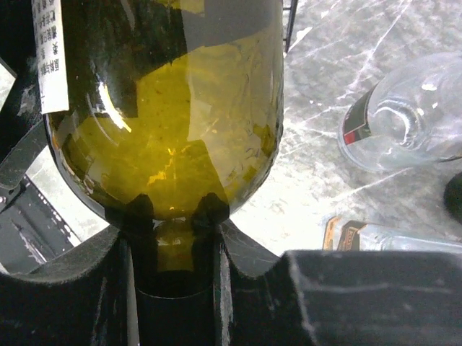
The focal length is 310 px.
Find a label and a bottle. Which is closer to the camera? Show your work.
Label: at (53, 81), depth ~ 9.7 cm
Bottle: at (417, 122), depth ~ 25.1 cm
Compare the depths: 9.7 < 25.1
Answer: label
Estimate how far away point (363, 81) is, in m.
0.392
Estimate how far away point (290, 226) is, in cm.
39.9
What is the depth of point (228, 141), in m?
0.096
